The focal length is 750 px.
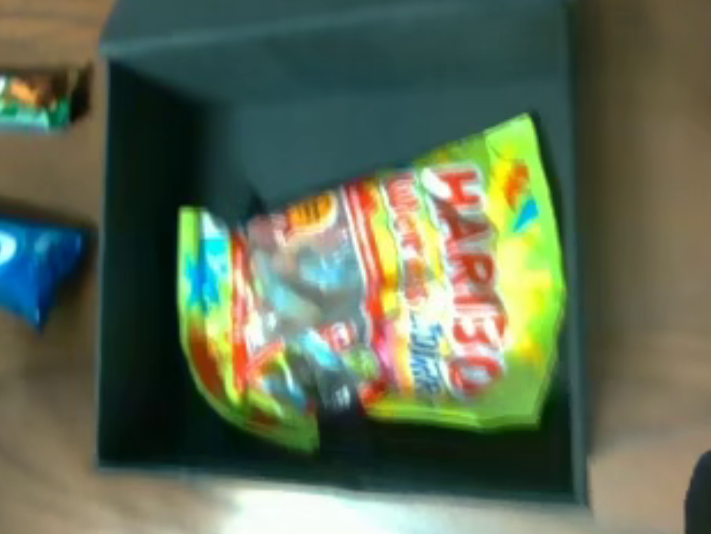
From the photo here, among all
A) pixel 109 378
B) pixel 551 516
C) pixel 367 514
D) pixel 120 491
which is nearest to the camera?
pixel 109 378

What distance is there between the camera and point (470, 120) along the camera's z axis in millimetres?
351

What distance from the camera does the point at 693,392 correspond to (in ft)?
1.058

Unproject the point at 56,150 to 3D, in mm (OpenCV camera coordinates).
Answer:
(-173, -67, 419)

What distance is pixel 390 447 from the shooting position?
0.336 m

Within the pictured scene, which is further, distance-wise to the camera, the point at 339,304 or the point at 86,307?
the point at 86,307

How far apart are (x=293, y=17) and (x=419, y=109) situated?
0.086 metres

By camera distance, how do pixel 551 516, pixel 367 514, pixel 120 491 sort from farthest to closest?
pixel 120 491 > pixel 367 514 > pixel 551 516

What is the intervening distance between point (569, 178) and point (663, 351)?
107 millimetres

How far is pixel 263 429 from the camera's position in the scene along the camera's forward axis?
0.329 m

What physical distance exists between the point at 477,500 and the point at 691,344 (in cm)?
12.4

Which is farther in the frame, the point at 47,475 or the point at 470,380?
the point at 47,475

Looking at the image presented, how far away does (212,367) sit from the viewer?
13.49 inches

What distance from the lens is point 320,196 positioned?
34.9 cm

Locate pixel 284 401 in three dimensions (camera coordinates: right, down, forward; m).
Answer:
(-0.032, 0.060, 0.335)

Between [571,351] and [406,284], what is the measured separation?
8.8cm

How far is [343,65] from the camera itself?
0.330 meters

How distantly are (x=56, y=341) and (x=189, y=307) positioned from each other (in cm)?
11.5

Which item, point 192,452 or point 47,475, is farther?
point 47,475

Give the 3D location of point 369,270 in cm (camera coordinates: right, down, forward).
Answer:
(0.6, 0.1, 33.5)

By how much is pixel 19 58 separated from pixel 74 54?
4.0cm

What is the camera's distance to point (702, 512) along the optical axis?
9.6cm

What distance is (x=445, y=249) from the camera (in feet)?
1.081
